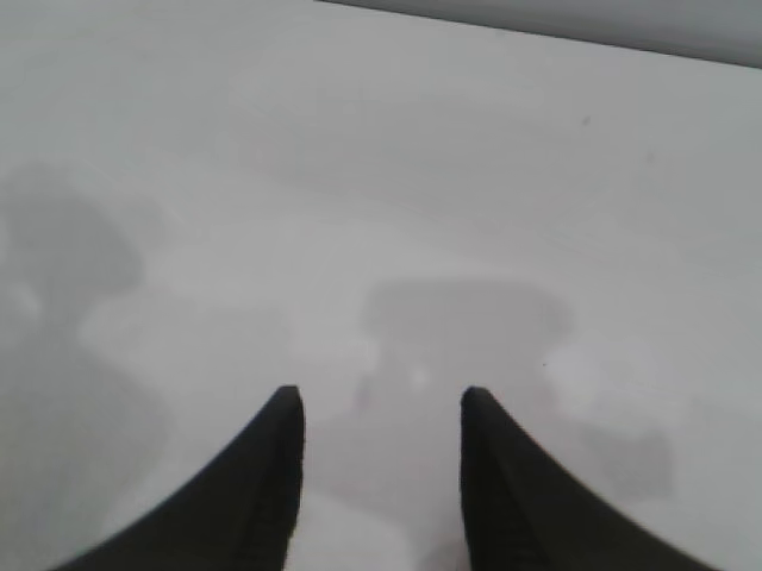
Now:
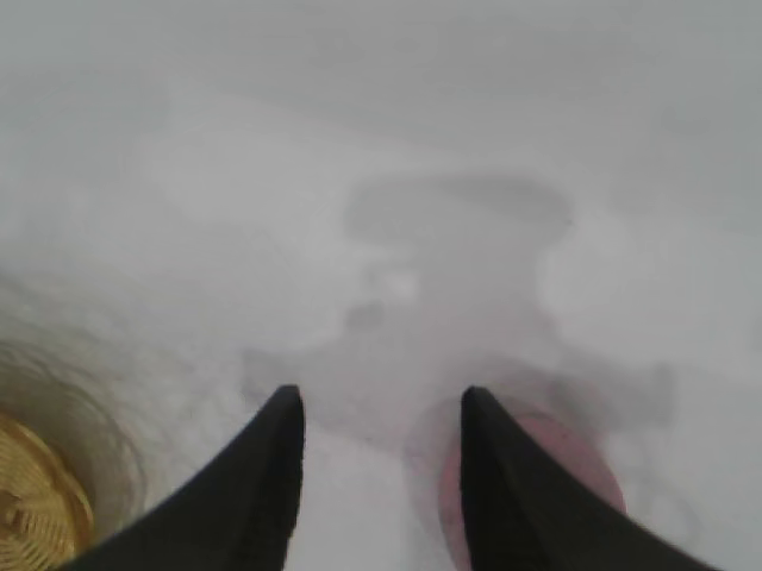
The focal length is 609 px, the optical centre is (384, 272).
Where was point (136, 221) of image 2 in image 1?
[147, 381]
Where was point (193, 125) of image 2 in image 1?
[200, 289]
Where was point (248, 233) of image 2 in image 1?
[251, 387]
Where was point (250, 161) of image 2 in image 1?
[253, 319]
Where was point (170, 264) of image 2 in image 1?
[178, 420]
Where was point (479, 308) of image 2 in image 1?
hidden
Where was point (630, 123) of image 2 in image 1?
[594, 269]
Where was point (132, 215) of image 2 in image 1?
[143, 375]
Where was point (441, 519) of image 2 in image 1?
out of view
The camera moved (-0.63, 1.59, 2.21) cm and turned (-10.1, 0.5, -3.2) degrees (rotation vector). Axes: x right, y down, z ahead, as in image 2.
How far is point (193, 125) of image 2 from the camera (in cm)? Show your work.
In image 1: (200, 289)
Lens distortion: small
With the camera's turn undone = (200, 289) rotated by (10.1, -0.5, 3.2) degrees = (194, 170)
Shift in y = 170 - 125 = 45 px
Pixels from centre = 170 - 272 = -102 px
Depth = (focal length * move down - pixels from centre * move ahead) / shift = (609 * 1.59 - (-102) * 2.21) / 45 = (968.31 - (-225.42)) / 45 = 1193.73 / 45 = 26.5 cm
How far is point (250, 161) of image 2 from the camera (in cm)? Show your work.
In image 1: (253, 319)
Lens distortion: small
With the camera's turn undone = (253, 319) rotated by (10.1, -0.5, 3.2) degrees = (248, 204)
Shift in y = 204 - 161 = 43 px
Pixels from centre = 204 - 272 = -68 px
Depth = (focal length * move down - pixels from centre * move ahead) / shift = (609 * 1.59 - (-68) * 2.21) / 43 = (968.31 - (-150.28)) / 43 = 1118.59 / 43 = 26.0 cm
